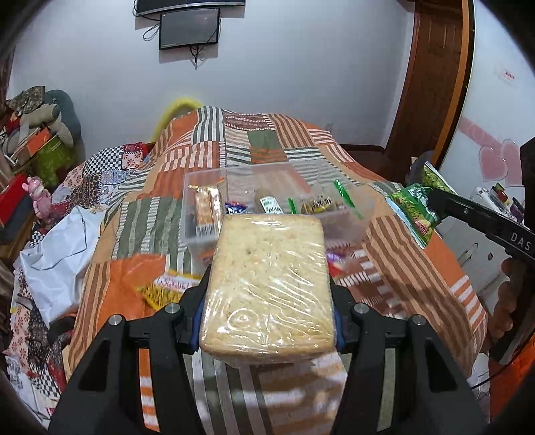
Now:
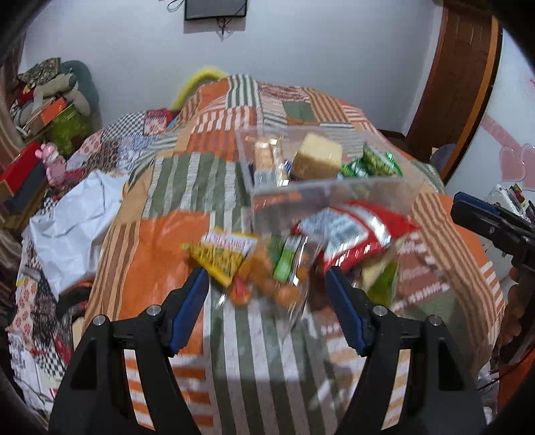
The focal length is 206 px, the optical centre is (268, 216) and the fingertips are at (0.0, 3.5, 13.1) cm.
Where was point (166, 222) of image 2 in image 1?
[130, 263]
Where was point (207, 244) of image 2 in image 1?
[158, 286]
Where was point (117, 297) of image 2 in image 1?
[93, 329]
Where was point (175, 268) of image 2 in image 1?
[135, 305]
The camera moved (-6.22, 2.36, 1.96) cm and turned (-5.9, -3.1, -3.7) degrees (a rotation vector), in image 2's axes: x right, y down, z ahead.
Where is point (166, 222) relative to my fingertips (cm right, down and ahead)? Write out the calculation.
In image 1: (130, 263)
Lens distortion: too large to triangulate
Depth by eye ≈ 25.2 cm
Right of the camera ≈ -13.7 cm
Down from the camera ≈ 0.9 cm
From the fingertips = (right, down, depth) - fingertips = (-13.7, 0.9, 25.2) - (0.0, 3.5, 13.1) = (-13.7, -2.6, 12.1) cm
Is that point where the fingertips would close? no
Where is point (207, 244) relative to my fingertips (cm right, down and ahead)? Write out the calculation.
In image 1: (158, 286)
Lens distortion: too large to triangulate
Depth by eye ≈ 20.6 cm
Right of the camera ≈ -6.3 cm
Down from the camera ≈ 3.0 cm
From the fingertips = (right, down, depth) - fingertips = (-6.3, 3.0, 20.6) - (0.0, 3.5, 13.1) = (-6.3, -0.5, 7.5) cm
Is that point where the fingertips would close? no
